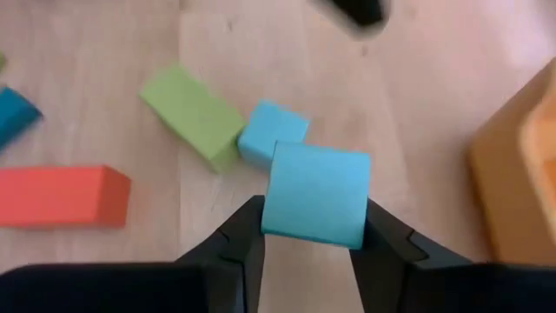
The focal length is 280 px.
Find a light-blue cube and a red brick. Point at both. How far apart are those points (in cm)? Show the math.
Light-blue cube: pixel (314, 193), depth ~ 8.3 cm
Red brick: pixel (60, 196), depth ~ 13.9 cm
Gap in the image plane ~ 11.9 cm
Depth gap = 13.9 - 8.3 = 5.6 cm
Distance = sqrt(gap in the image plane**2 + depth gap**2) = sqrt(11.9**2 + 5.6**2) = 13.2 cm
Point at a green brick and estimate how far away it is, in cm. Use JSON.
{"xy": [193, 116], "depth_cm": 15.2}
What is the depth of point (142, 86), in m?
0.19
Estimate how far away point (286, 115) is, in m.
0.15
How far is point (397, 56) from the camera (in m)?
0.20
